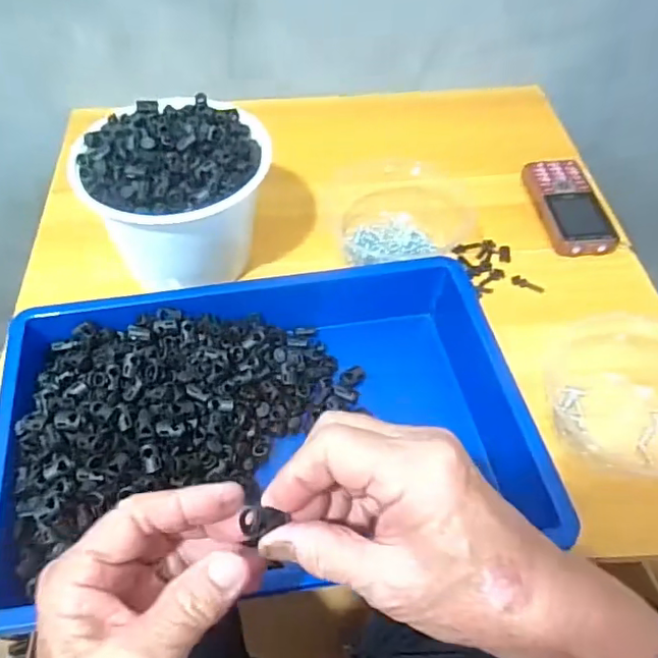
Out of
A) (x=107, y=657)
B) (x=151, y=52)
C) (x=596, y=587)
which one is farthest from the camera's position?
(x=151, y=52)

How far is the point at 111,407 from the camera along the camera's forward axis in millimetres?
388

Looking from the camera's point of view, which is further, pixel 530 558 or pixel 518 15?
pixel 518 15

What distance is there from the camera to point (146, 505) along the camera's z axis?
0.244 metres

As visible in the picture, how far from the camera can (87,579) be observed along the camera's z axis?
0.741ft

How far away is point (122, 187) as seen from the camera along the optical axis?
457 millimetres

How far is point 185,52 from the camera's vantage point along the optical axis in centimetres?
69.1

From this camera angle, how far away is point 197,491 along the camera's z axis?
253 millimetres

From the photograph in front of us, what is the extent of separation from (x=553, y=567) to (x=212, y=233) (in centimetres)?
41.2

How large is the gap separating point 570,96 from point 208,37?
1.544 feet

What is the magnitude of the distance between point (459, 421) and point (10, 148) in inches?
27.13

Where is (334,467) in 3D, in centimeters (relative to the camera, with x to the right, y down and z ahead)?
(0.1, 5.9, 23.7)

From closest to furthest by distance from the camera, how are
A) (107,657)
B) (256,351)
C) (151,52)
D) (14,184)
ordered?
(107,657) → (256,351) → (151,52) → (14,184)

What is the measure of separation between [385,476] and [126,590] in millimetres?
128

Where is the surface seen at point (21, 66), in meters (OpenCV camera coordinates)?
(-0.366, -0.308, 0.672)

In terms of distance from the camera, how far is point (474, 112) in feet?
2.570

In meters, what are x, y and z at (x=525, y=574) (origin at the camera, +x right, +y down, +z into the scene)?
(0.074, 0.095, 0.221)

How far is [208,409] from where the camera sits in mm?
414

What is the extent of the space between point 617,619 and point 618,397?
0.269m

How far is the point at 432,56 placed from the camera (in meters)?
0.768

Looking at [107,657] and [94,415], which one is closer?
[107,657]

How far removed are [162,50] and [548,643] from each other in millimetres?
702
